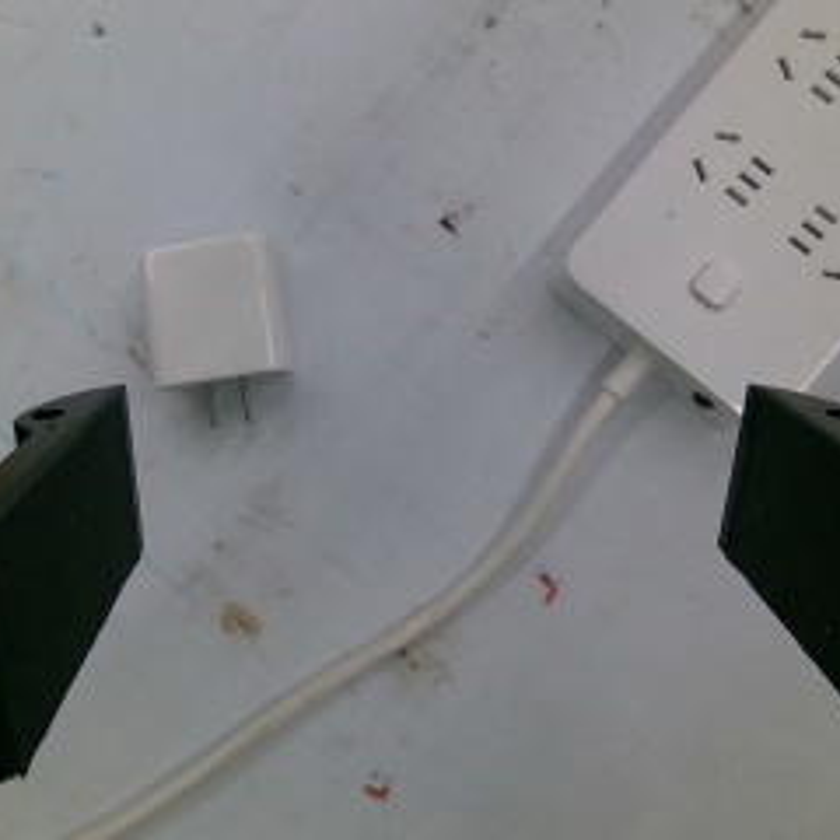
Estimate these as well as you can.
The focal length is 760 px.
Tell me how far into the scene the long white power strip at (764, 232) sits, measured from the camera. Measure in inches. 9.5 in
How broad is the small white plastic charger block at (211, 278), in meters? 0.045 m
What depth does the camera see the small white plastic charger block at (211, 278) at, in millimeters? 259 mm
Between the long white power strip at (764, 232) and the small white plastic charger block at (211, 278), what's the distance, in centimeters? 18.1 cm
